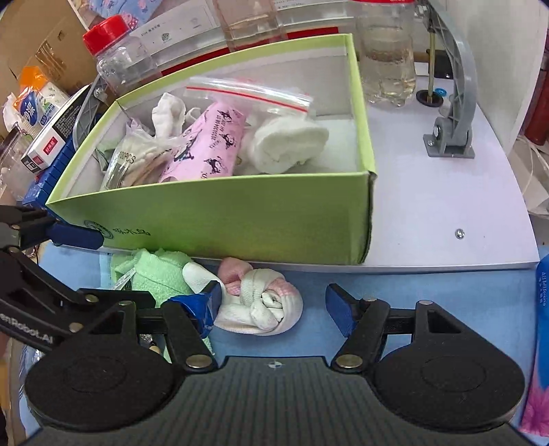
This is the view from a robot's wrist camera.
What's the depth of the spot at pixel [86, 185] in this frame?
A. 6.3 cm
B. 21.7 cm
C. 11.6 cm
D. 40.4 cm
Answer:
B. 21.7 cm
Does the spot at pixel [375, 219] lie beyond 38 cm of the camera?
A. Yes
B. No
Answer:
B. No
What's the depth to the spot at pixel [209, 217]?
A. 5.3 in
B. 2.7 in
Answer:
A. 5.3 in
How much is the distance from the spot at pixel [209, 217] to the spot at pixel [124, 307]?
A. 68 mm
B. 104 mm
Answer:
A. 68 mm
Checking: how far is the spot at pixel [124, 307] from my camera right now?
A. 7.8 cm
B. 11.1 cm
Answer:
A. 7.8 cm
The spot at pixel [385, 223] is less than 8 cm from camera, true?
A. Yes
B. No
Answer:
B. No
